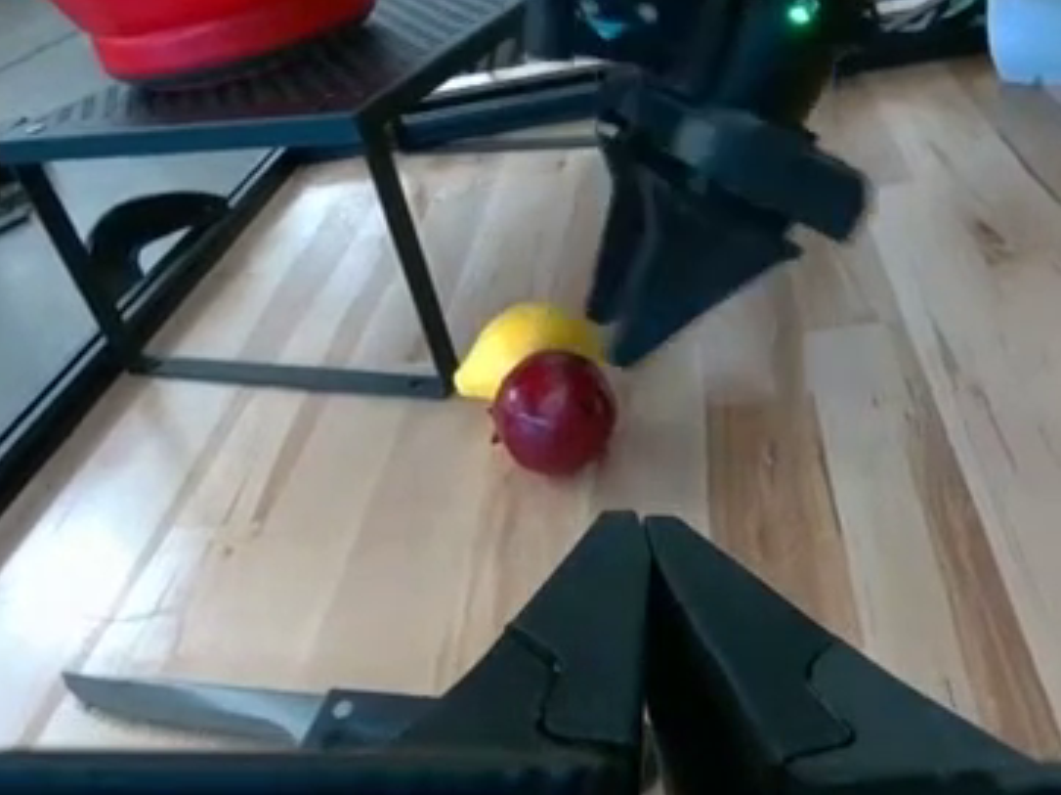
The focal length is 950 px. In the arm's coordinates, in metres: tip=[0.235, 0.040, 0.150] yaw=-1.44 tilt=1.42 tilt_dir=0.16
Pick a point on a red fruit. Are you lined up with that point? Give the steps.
Red fruit: pixel (555, 406)
Where the gripper would land if lowered straight down: below the picture
Offset right in the picture ≈ -0.033 m
Offset up in the picture ≈ 0.227 m
Picture right, in the arm's axes = (cos(yaw), sin(yaw)) = (cos(-1.44), sin(-1.44)) = (0.130, -0.991)
Picture up, in the arm's axes = (-sin(yaw), cos(yaw)) = (0.991, 0.130)
Move = offset right × picture right + offset up × picture up = -0.033 × (0.130, -0.991) + 0.227 × (0.991, 0.130) = (0.221, 0.062) m
New position = tip + move = (0.235, 0.040) + (0.221, 0.062) = (0.456, 0.102) m
Length of the move = √(0.221² + 0.062²) = 0.230 m
Lined up (within 0.02 m)? 0.230 ≥ 0.02, so no
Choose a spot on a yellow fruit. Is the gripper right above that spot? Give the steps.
Yellow fruit: pixel (534, 327)
Where the gripper would land if lowered straight down: below the picture
Offset right in the picture ≈ -0.040 m
Offset up in the picture ≈ 0.287 m
Picture right, in the arm's axes = (cos(yaw), sin(yaw)) = (cos(-1.44), sin(-1.44)) = (0.130, -0.991)
Picture up, in the arm's axes = (-sin(yaw), cos(yaw)) = (0.991, 0.130)
Move = offset right × picture right + offset up × picture up = -0.040 × (0.130, -0.991) + 0.287 × (0.991, 0.130) = (0.279, 0.077) m
New position = tip + move = (0.235, 0.040) + (0.279, 0.077) = (0.514, 0.117) m
Length of the move = √(0.279² + 0.077²) = 0.289 m
Lined up (within 0.02 m)? 0.289 ≥ 0.02, so no
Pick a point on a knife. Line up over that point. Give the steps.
Knife: pixel (338, 720)
Where the gripper would land if lowered straight down: below the picture
Offset right in the picture ≈ -0.106 m
Offset up in the picture ≈ 0.116 m
Picture right, in the arm's axes = (cos(yaw), sin(yaw)) = (cos(-1.44), sin(-1.44)) = (0.130, -0.991)
Picture up, in the arm's axes = (-sin(yaw), cos(yaw)) = (0.991, 0.130)
Move = offset right × picture right + offset up × picture up = -0.106 × (0.130, -0.991) + 0.116 × (0.991, 0.130) = (0.101, 0.120) m
New position = tip + move = (0.235, 0.040) + (0.101, 0.120) = (0.336, 0.160) m
Length of the move = √(0.101² + 0.120²) = 0.157 m
Lined up to begin with (within 0.02 m)? 0.157 ≥ 0.02, so no
